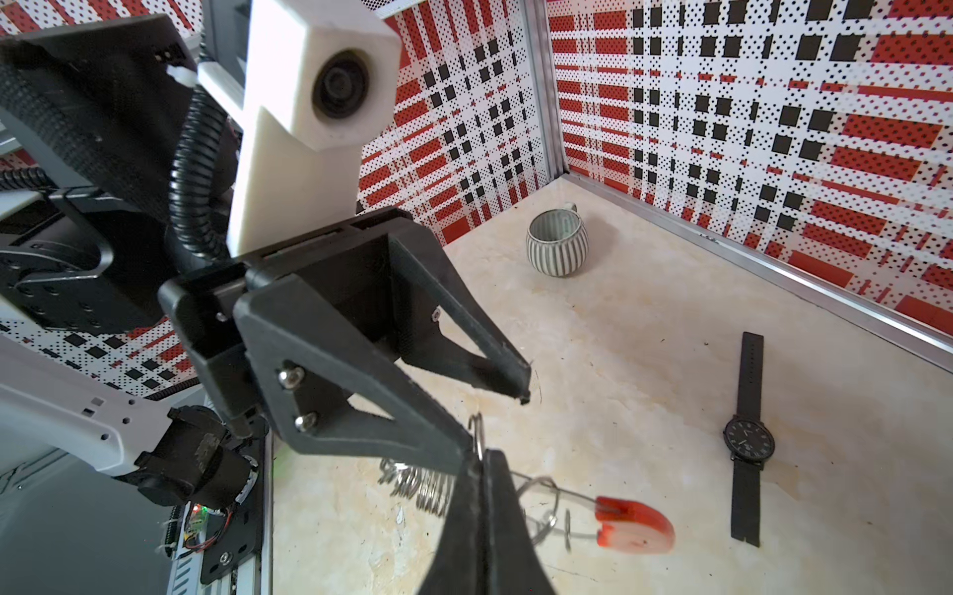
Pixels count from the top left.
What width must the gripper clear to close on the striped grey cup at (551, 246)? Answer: 96 millimetres
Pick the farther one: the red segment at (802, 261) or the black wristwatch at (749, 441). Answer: The red segment
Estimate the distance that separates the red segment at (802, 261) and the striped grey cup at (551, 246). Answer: 348 millimetres
